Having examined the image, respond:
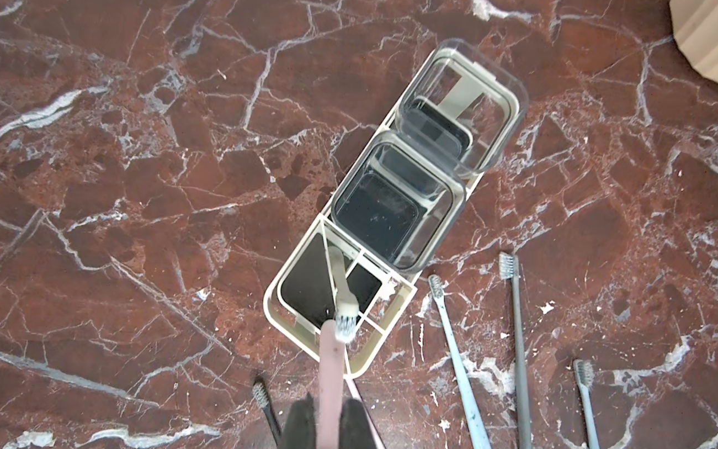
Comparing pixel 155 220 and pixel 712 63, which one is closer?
pixel 155 220

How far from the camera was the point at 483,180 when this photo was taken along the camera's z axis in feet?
1.257

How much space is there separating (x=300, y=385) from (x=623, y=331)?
0.316m

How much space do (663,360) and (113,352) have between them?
20.51 inches

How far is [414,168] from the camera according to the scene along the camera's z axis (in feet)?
0.931

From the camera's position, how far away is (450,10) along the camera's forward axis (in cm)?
39.4

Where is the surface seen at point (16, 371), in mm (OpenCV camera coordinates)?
(-309, 123, 313)

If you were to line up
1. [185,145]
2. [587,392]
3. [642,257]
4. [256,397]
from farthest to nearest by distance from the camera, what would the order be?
[642,257]
[587,392]
[185,145]
[256,397]

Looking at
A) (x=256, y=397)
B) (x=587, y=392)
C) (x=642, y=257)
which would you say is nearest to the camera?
(x=256, y=397)

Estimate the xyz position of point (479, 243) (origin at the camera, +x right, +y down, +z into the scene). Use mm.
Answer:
(116, 17, 377)

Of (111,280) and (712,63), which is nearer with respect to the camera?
(111,280)

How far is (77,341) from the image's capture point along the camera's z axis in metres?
0.322

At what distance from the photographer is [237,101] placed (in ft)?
1.173

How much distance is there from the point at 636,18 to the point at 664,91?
80 millimetres

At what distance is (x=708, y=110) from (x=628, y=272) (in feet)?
0.623

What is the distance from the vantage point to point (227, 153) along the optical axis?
353mm

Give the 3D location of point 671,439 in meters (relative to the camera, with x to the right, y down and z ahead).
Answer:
(0.292, 0.189, 0.384)

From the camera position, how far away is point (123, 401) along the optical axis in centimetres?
32.4

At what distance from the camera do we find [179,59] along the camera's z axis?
35.4 centimetres

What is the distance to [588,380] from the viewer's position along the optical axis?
363mm

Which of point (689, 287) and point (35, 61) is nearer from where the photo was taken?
point (35, 61)

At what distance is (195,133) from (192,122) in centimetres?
1.1

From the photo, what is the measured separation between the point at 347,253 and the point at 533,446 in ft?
0.869
